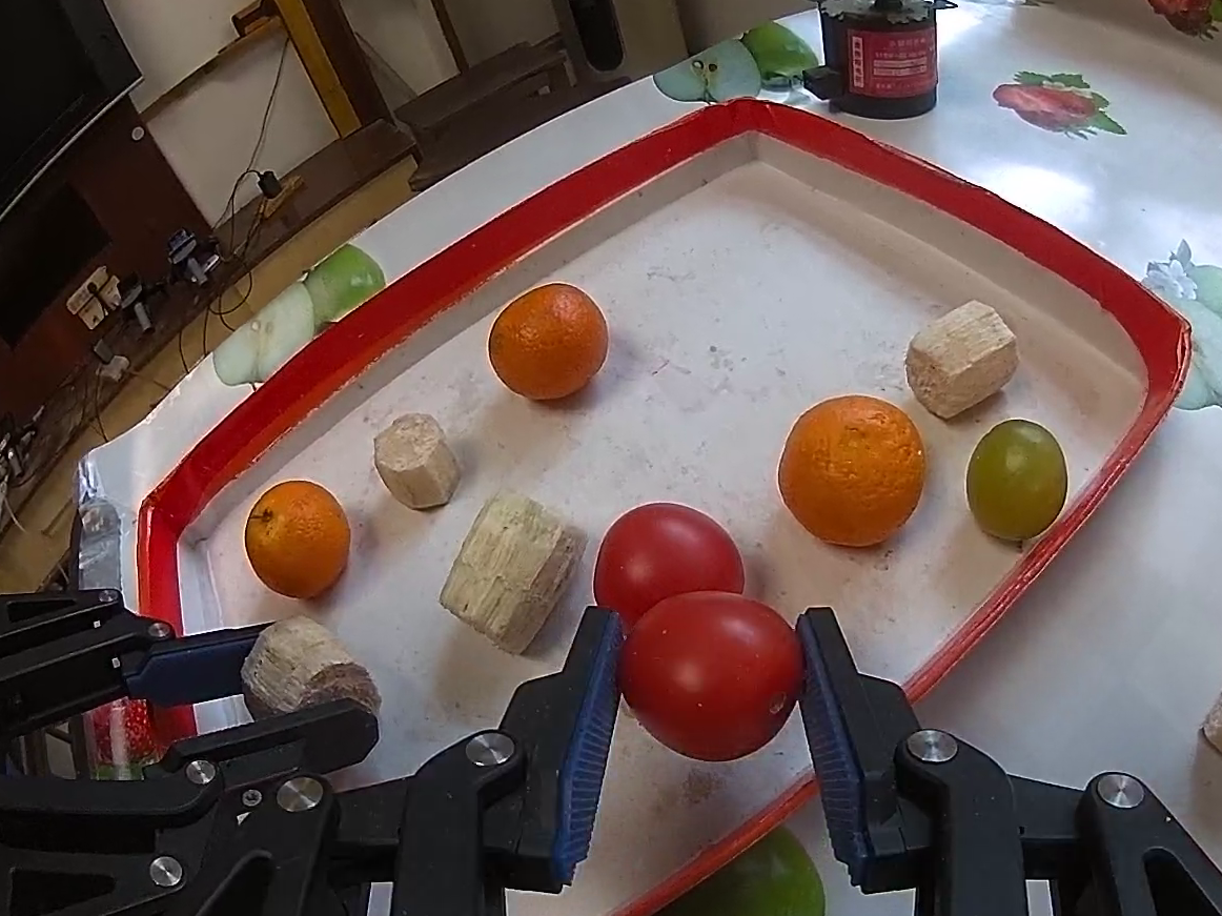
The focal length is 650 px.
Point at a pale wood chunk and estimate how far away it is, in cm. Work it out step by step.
Location: (520, 553)
Edge pixels: (464, 542), (558, 599)
Span in the image = √((558 - 464)² + (599 - 542)²) = 110 px
True span ≈ 2.6 cm
Distance from the camera = focal length · true span / span in the image = 650 · 2.6 / 110 = 15.4 cm
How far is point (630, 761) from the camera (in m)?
0.134
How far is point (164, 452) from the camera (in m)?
0.214
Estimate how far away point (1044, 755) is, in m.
0.118
